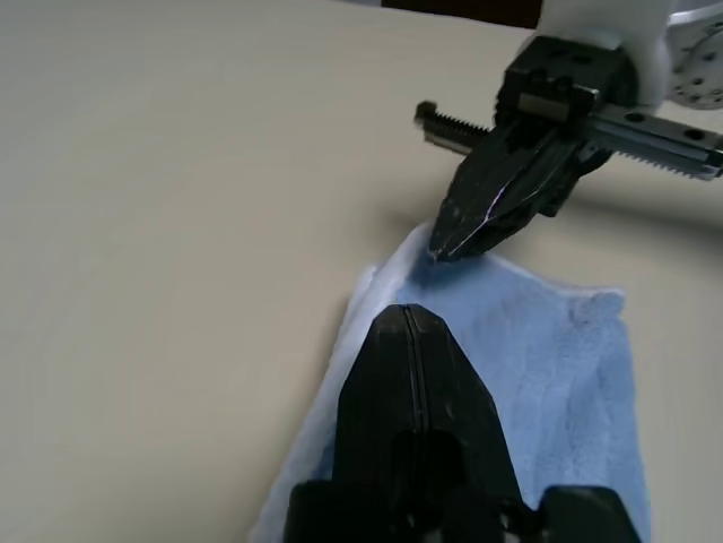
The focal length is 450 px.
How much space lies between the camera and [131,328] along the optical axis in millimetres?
202

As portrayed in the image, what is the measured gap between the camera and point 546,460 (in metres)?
0.17

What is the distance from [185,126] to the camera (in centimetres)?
33.0

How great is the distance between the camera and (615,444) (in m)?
0.17

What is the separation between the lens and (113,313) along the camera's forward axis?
20.7 centimetres

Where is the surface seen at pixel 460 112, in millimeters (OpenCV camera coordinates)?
(82, -134, 367)

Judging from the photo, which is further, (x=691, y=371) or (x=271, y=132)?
(x=271, y=132)

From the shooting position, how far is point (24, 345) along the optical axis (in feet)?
0.63

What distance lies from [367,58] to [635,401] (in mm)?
384

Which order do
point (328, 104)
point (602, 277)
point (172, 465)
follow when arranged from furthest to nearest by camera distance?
point (328, 104)
point (602, 277)
point (172, 465)

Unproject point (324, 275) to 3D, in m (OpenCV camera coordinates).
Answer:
(-0.019, 0.000, 0.232)

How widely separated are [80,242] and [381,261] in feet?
0.54

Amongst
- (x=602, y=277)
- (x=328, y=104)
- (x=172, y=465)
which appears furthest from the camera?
(x=328, y=104)

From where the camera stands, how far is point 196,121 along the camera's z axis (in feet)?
1.10

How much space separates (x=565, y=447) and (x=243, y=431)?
0.407 feet

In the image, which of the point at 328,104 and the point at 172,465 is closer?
the point at 172,465

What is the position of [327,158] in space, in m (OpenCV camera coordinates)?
(-0.024, -0.081, 0.309)

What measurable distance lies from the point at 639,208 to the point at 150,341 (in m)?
0.30

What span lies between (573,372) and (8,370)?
0.24 metres

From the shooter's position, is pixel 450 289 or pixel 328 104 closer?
pixel 450 289

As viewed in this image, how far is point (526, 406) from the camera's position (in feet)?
0.59

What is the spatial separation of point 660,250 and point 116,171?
0.34m

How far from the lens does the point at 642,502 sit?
6.38 inches
